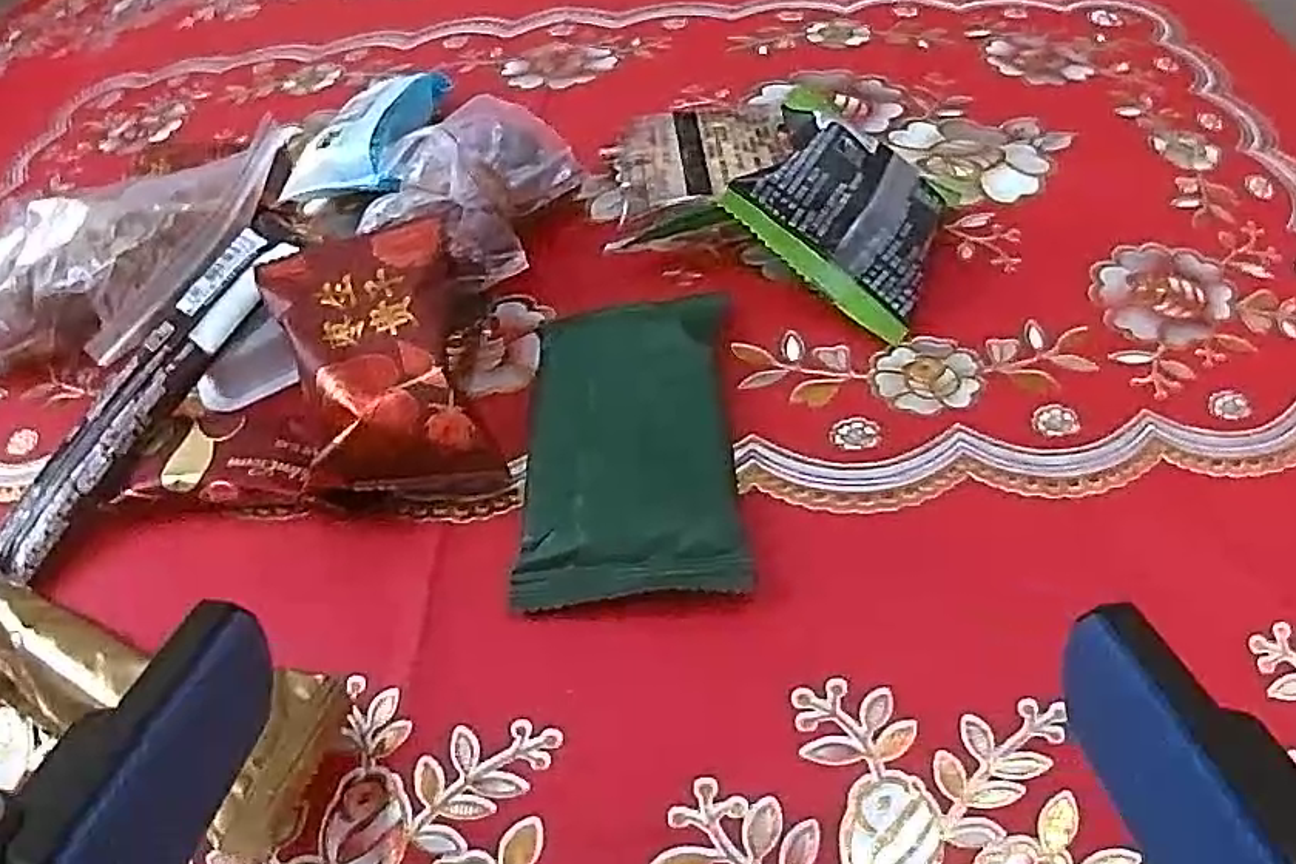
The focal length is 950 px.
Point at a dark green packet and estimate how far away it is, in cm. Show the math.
Location: (628, 489)
Endpoints: (527, 462), (730, 443)
Apparent size = sqrt((730 - 527)^2 + (462 - 443)^2) = 204 px
Actual size: about 4.8 cm
Depth = focal length * actual size / apparent size = 950 * 4.8 / 204 = 22.4 cm
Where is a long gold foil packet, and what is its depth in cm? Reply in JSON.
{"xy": [28, 650], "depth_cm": 16.0}
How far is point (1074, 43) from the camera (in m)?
0.367
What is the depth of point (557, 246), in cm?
29.4
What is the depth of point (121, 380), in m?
0.235
